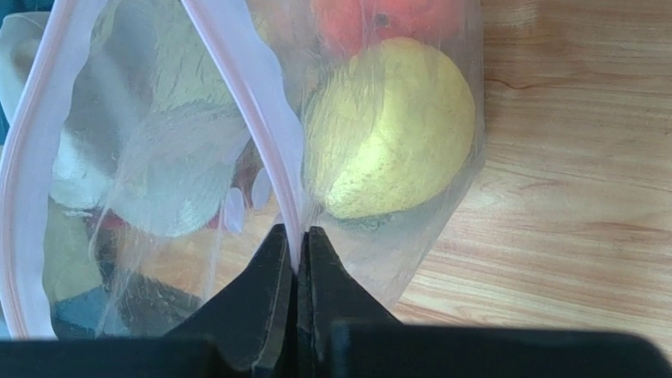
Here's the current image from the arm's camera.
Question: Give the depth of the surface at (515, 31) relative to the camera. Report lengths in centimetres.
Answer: 36.8 centimetres.

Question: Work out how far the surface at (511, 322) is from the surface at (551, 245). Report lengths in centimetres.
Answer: 6.9 centimetres.

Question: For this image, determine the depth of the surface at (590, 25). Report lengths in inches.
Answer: 13.6 inches.

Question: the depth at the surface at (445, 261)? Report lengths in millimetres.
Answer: 436 millimetres.

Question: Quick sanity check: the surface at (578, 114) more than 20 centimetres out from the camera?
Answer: Yep.

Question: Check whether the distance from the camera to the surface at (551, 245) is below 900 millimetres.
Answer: Yep.

